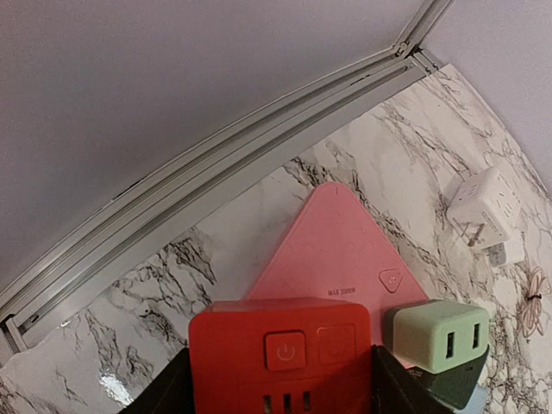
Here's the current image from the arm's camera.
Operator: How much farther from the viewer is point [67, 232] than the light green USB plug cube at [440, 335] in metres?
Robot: 0.115 meters
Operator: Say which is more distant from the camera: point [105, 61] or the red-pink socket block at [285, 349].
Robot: point [105, 61]
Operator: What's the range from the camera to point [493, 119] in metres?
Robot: 0.358 meters
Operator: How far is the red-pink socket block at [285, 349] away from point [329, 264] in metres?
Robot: 0.075 meters
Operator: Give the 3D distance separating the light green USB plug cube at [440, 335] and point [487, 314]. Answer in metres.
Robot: 0.033 meters
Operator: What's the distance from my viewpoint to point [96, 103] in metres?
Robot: 0.149 meters
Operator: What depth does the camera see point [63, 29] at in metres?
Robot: 0.093 meters
